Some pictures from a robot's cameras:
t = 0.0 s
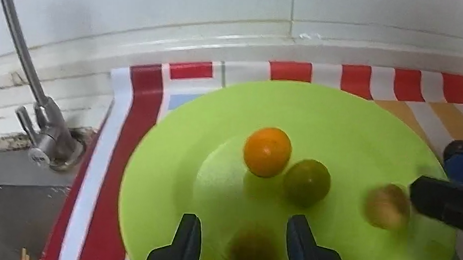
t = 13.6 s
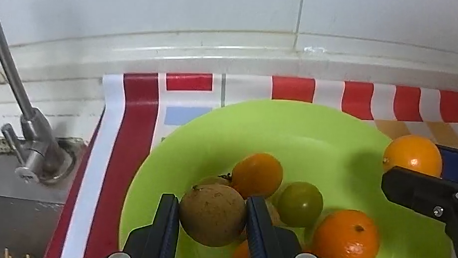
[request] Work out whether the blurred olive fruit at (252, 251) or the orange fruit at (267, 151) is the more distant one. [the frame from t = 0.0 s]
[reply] the orange fruit
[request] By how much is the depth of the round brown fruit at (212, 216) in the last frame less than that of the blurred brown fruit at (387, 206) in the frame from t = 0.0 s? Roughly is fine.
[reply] 2 in
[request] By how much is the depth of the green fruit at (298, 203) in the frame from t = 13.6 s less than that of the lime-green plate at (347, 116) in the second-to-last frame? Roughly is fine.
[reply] 3 in
